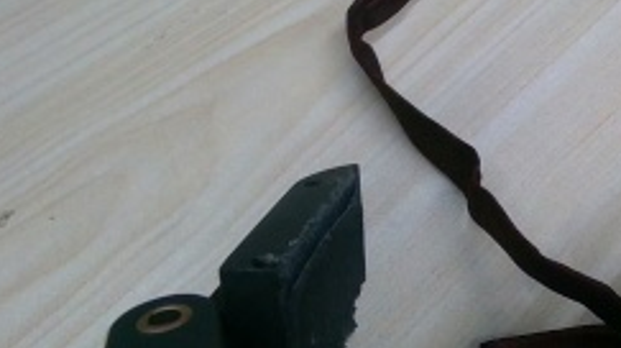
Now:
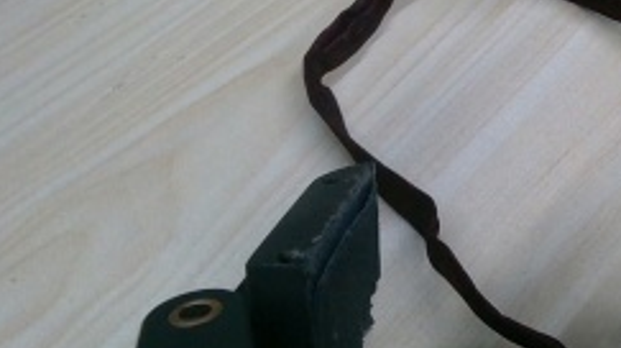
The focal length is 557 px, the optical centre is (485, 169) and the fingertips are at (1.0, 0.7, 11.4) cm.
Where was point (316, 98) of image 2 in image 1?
[358, 53]
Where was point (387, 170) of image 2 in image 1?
[430, 122]
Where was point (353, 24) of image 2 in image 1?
out of view
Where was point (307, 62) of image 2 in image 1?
[350, 17]
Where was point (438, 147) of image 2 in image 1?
[478, 105]
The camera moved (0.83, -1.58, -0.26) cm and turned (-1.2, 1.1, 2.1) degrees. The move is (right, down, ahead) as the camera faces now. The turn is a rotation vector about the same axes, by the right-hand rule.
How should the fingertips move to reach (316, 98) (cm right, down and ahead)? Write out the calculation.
In image 1: (358, 53)
Lens distortion: small
Without the rotation = (358, 53) rotated by (1.2, -1.1, -2.1) degrees = (342, 45)
Parallax in y = 45 - 98 = -53 px
Pixels from centre = 45 - 169 = -124 px
Depth = (focal length * move down - pixels from centre * move ahead) / parallax = (557 * (-1.58) - (-124) * (-0.26)) / (-53) = (-880.06 - 32.24) / (-53) = -912.3 / (-53) = 17.2 cm
Right of the camera = (x - centre x) * depth / focal length = (316 - 485) * 17.2 / 557 = -5.2 cm
Down from the camera = (y - centre y) * depth / focal length = (98 - 169) * 17.2 / 557 = -2.2 cm
From the fingertips = (right, down, depth) - fingertips = (-5.2, -2.2, 17.2) - (1.0, 0.7, 11.4) = (-6.2, -2.9, 5.8) cm
Between the fingers? no
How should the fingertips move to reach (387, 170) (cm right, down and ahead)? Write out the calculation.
In image 1: (430, 122)
Lens distortion: small
Without the rotation = (430, 122) rotated by (1.2, -1.1, -2.1) degrees = (417, 112)
Parallax in y = 112 - 170 = -58 px
Pixels from centre = 112 - 169 = -57 px
Depth = (focal length * move down - pixels from centre * move ahead) / parallax = (557 * (-1.58) - (-57) * (-0.26)) / (-58) = (-880.06 - 14.82) / (-58) = -894.88 / (-58) = 15.4 cm
Right of the camera = (x - centre x) * depth / focal length = (387 - 485) * 15.4 / 557 = -2.7 cm
Down from the camera = (y - centre y) * depth / focal length = (170 - 169) * 15.4 / 557 = 0.0 cm
From the fingertips = (right, down, depth) - fingertips = (-2.7, 0.0, 15.4) - (1.0, 0.7, 11.4) = (-3.7, -0.7, 4.0) cm
Between the fingers? no
